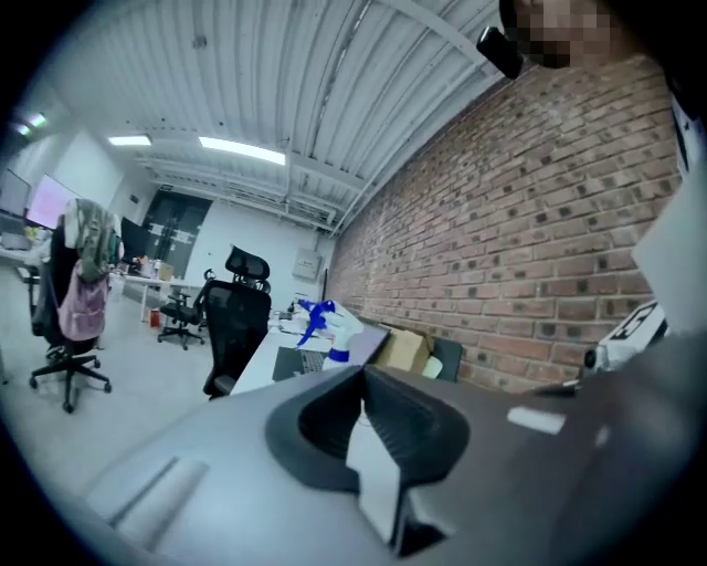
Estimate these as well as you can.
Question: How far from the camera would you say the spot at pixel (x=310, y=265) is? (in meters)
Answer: About 3.352 m.

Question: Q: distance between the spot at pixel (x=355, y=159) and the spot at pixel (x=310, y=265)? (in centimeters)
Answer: About 213.8 cm.

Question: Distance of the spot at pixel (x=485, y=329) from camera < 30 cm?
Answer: No.

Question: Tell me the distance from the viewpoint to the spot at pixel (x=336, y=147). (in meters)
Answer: About 1.715 m.

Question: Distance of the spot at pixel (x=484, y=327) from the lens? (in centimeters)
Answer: About 48.2 cm.

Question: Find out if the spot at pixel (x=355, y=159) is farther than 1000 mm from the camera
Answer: Yes.

